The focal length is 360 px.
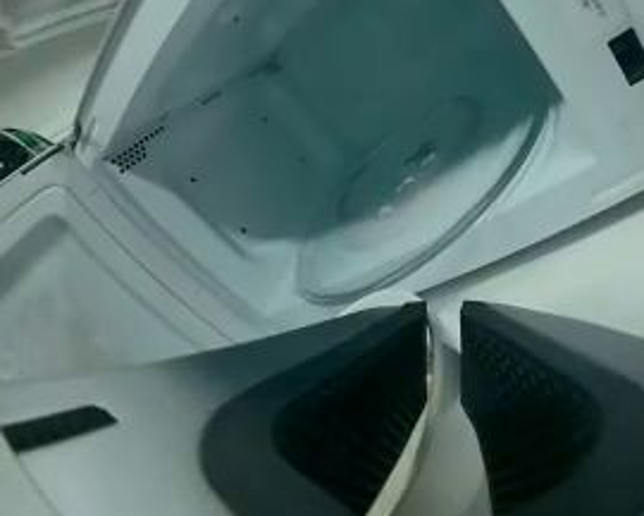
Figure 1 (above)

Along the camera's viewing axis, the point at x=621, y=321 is 127 mm out.
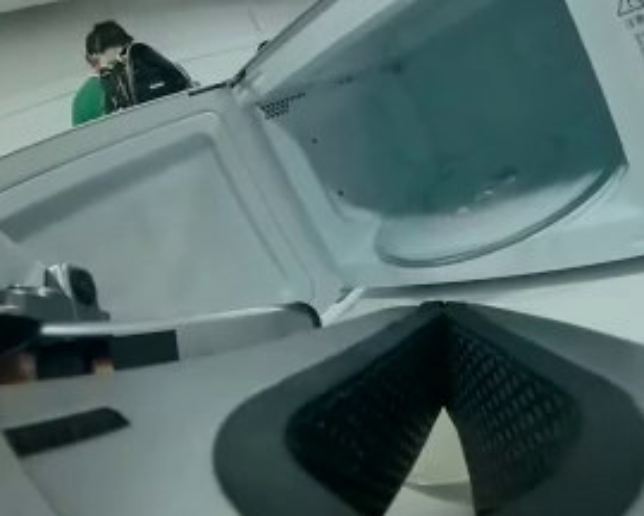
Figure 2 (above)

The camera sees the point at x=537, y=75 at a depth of 333 mm.
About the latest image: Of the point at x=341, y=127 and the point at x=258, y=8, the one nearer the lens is the point at x=341, y=127.
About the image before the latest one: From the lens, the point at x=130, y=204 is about 280 mm away.
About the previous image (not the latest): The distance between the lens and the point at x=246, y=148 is 385 mm.
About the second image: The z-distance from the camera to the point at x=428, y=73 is 435 mm.
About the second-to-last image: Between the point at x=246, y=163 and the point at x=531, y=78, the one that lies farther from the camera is the point at x=246, y=163.
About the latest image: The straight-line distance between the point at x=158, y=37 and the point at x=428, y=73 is 3147 mm.
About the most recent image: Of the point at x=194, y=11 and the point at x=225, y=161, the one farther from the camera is the point at x=194, y=11.
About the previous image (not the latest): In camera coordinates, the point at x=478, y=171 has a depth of 194 mm.
